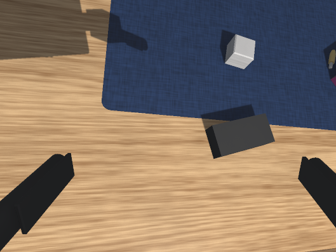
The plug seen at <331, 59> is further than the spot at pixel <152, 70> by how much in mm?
63 millimeters more distance.
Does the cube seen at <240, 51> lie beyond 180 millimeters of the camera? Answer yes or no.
Yes
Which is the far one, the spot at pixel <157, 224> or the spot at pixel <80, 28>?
I think the spot at pixel <80, 28>.
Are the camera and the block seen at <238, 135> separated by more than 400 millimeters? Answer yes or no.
No
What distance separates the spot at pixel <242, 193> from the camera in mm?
Close to 320 millimeters.
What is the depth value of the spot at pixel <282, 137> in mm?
Roughly 354 millimeters.
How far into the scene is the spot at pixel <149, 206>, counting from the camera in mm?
That's 294 millimeters.
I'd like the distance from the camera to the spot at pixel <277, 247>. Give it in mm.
311 millimeters from the camera.
